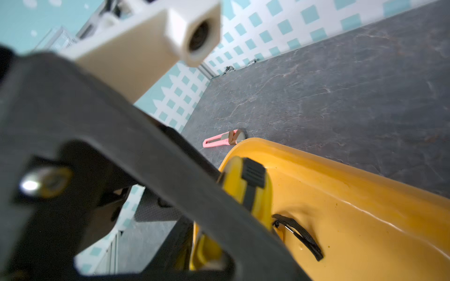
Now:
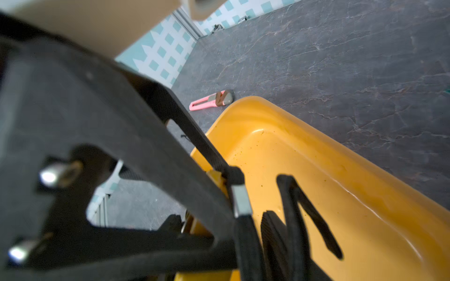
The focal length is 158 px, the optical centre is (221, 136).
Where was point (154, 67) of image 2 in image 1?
[171, 105]
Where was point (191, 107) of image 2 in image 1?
[205, 144]
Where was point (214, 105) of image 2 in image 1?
[227, 143]
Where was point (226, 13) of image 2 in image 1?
[236, 57]
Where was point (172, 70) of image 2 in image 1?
[188, 107]
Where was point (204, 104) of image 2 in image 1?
[217, 142]
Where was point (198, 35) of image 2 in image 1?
[211, 75]
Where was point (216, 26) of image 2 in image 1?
[227, 67]
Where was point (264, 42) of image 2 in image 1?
[273, 83]
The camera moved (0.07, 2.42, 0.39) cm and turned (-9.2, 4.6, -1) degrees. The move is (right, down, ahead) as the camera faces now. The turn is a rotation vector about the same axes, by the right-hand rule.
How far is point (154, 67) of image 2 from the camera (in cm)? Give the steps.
In image 1: (171, 105)
Lens distortion: small, but non-square pixels can throw off triangulation
Estimated depth ~ 64.9 cm
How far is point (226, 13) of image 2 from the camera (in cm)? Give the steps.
In image 1: (236, 57)
Lens distortion: small, but non-square pixels can throw off triangulation
Estimated depth ~ 52.1 cm
